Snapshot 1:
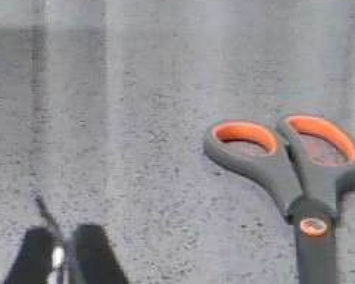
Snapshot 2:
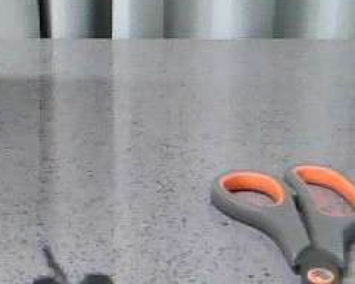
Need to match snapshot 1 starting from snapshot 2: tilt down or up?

Down

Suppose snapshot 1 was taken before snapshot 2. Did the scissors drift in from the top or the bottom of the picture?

The top

